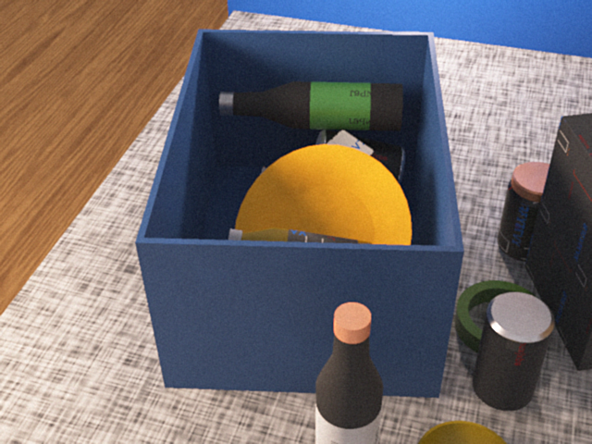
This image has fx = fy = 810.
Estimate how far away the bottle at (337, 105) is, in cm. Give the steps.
Physical size ≈ 23.0 cm
Edges: (219, 103), (401, 107)
Size in pixels = √((401 - 219)² + (107 - 103)²) = 182 px
Distance = focal length · physical size / size in pixels = 810 · 23.0 / 182 = 102.4 cm
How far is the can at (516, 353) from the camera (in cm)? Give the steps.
Physical size ≈ 6.4 cm
Edges: (480, 342), (543, 361)
Size in pixels = √((543 - 480)² + (361 - 342)²) = 66 px
Distance = focal length · physical size / size in pixels = 810 · 6.4 / 66 = 78.5 cm
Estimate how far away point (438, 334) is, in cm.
80.6
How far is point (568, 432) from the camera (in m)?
0.841
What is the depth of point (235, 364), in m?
0.857
